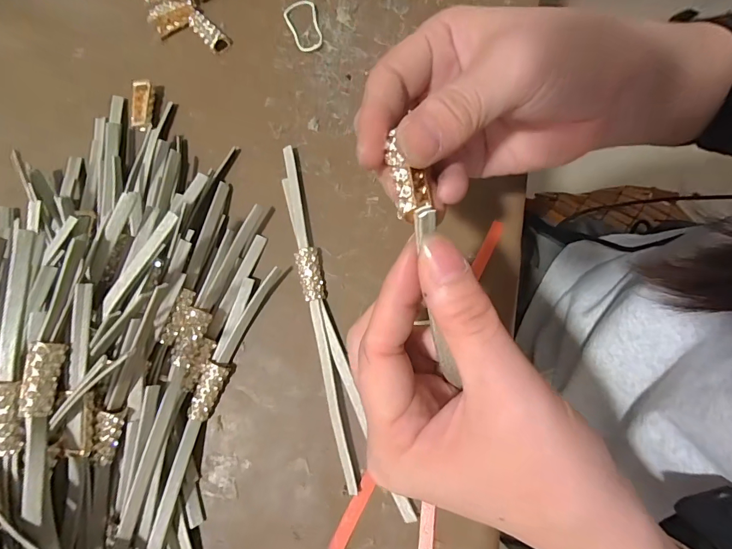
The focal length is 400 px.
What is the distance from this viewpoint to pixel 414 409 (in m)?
0.142

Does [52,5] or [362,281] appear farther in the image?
[52,5]

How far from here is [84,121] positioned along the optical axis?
0.304m

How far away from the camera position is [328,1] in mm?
317

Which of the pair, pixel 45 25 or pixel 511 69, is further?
pixel 45 25

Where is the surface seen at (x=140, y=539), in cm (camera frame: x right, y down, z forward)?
(-12.7, 15.0, 22.5)

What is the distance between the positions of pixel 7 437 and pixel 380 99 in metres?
0.234

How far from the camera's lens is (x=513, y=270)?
0.270m

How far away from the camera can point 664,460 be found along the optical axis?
25.4cm

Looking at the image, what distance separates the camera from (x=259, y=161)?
11.49 inches

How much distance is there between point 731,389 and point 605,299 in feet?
0.470

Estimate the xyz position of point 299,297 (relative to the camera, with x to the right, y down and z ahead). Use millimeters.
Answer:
(-45, 15, 271)

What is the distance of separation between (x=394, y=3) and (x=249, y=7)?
11.6 centimetres

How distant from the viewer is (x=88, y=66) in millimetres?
313

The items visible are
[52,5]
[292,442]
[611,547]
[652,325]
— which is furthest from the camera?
[52,5]

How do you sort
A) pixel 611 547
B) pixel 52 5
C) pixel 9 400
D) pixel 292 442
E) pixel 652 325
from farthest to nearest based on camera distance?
pixel 52 5 > pixel 652 325 > pixel 292 442 > pixel 9 400 > pixel 611 547

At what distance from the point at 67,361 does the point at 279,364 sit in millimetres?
113

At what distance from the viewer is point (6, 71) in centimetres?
31.8

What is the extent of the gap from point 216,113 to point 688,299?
33.2 centimetres

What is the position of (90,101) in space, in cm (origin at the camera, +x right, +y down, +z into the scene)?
(-21.1, -13.3, 30.7)

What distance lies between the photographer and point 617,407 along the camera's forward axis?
30.7 centimetres

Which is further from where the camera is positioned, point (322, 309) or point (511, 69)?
point (322, 309)

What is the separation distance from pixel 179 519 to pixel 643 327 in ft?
1.066
